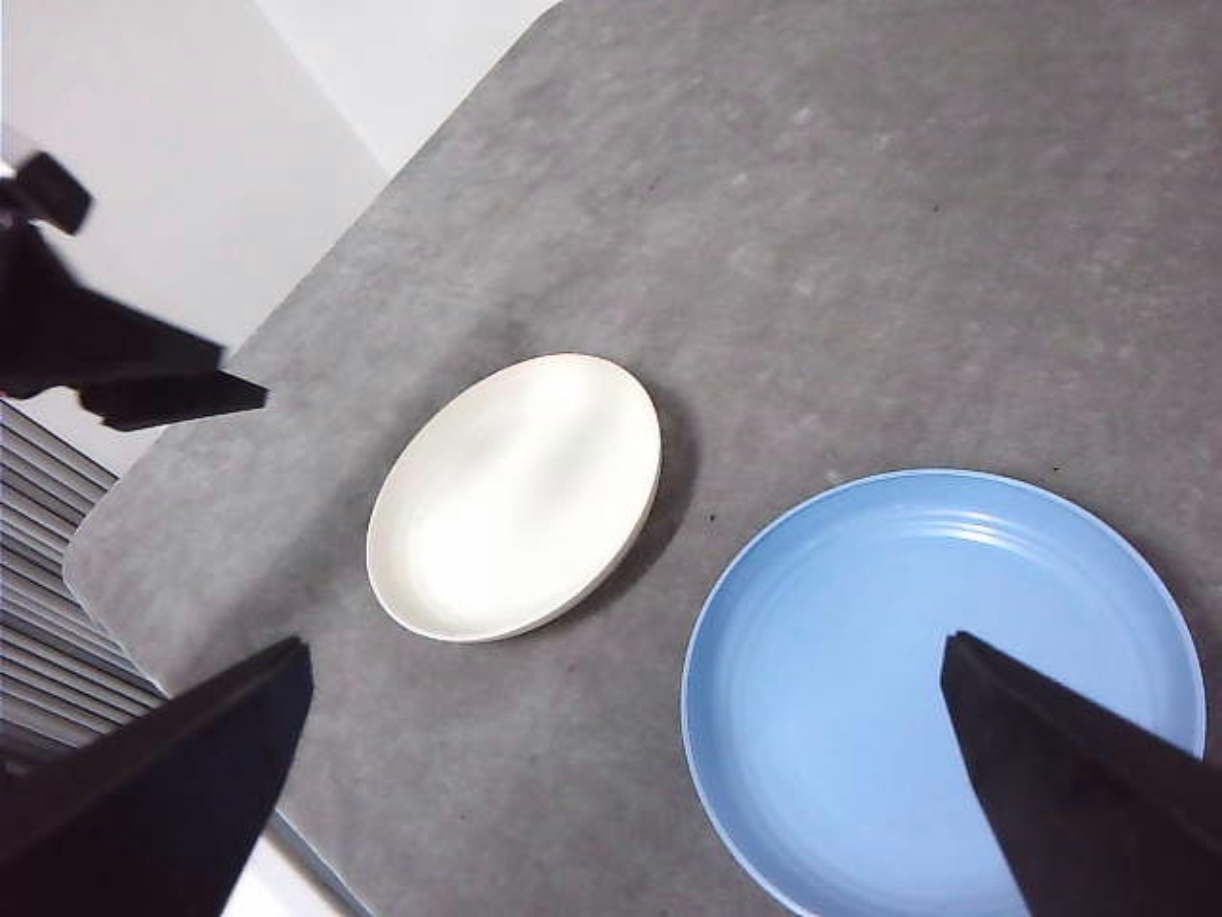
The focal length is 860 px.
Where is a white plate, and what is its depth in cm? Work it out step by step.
Position in the image: (518, 493)
Endpoints: (395, 621), (637, 379)
Size in pixels = √((637 − 395)² + (621 − 379)²) = 342 px
Real size ≈ 19.6 cm
Distance from the camera = focal length × real size ÷ size in pixels = 860 × 19.6 ÷ 342 = 49.3 cm
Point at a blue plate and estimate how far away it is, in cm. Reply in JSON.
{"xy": [860, 669], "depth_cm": 37.6}
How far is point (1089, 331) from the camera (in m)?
0.43
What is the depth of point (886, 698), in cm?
36.5
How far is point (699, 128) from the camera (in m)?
0.68
